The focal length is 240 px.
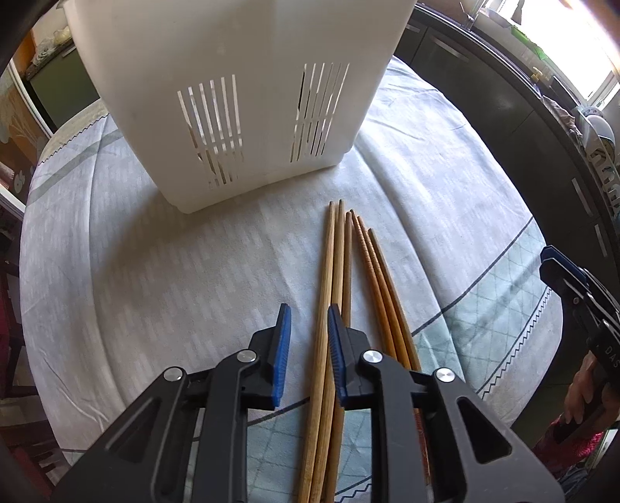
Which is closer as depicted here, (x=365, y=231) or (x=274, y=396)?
(x=274, y=396)

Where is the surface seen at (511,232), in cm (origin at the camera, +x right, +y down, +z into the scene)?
(22.6, -2.4, 19.4)

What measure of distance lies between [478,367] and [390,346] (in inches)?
3.72

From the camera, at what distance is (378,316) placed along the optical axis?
0.146m

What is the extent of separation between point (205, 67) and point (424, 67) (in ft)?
2.768

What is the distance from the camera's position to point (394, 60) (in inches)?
11.00

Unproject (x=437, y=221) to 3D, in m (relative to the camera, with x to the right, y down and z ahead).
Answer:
(0.108, -0.026, 0.177)

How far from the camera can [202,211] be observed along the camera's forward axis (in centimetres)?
15.4

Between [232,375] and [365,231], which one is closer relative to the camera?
[232,375]

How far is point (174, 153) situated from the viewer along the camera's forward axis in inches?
3.76

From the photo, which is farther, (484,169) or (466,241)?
(484,169)

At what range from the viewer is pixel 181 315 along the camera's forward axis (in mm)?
131

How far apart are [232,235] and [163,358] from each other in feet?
0.308

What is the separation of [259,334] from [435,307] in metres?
0.127

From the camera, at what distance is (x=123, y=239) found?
5.46 inches

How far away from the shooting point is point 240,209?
0.158 meters

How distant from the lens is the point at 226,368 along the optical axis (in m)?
0.072
